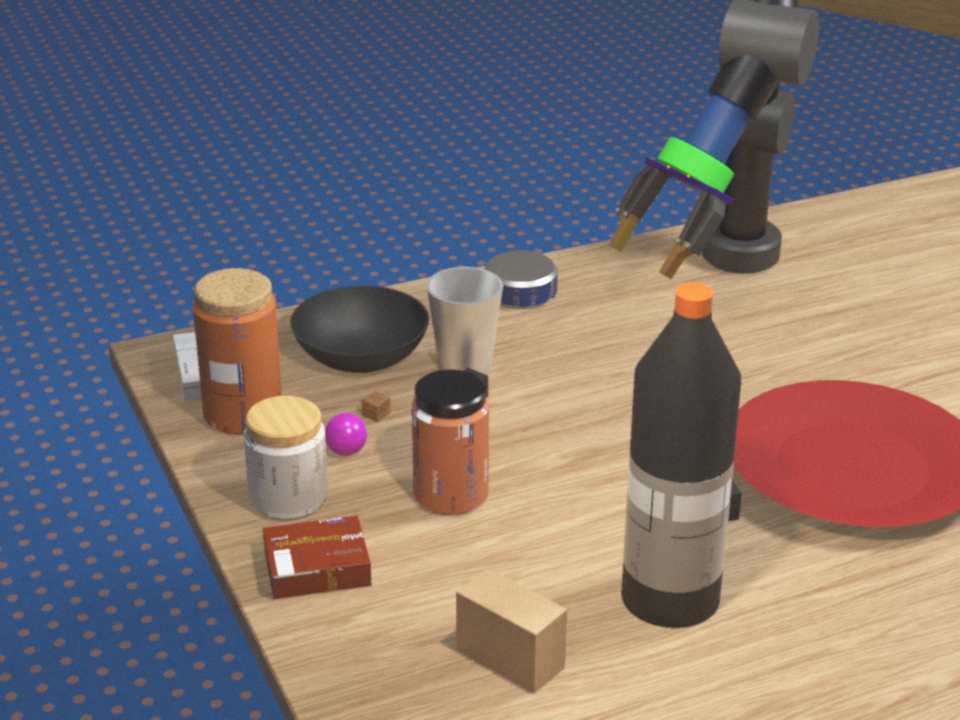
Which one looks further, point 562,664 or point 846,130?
point 846,130

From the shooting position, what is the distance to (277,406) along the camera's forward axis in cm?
161.5

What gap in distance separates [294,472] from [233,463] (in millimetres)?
134

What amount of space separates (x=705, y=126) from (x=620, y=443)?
33.0 centimetres

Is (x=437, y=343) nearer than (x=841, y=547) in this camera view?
No

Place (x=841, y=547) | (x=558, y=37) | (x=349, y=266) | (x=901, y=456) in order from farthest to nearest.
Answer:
(x=558, y=37) → (x=349, y=266) → (x=901, y=456) → (x=841, y=547)

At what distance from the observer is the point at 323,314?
6.253 ft

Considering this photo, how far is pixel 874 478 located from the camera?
1.681 metres

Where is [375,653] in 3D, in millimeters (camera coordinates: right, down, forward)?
(-89, 250, 1466)

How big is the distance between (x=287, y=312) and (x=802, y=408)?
1.945 ft

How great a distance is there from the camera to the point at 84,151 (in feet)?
13.000

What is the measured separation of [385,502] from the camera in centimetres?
165.1

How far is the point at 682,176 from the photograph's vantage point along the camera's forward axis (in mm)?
1661

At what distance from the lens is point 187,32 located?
15.130ft

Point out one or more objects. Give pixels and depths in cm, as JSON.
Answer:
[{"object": "can", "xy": [525, 278], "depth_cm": 195.9}, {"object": "box", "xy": [511, 630], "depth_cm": 140.8}]

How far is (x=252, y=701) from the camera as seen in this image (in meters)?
2.405

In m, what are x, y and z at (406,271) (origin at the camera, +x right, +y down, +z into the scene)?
(-0.149, -0.179, 3.476)

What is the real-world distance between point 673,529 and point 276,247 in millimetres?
2233
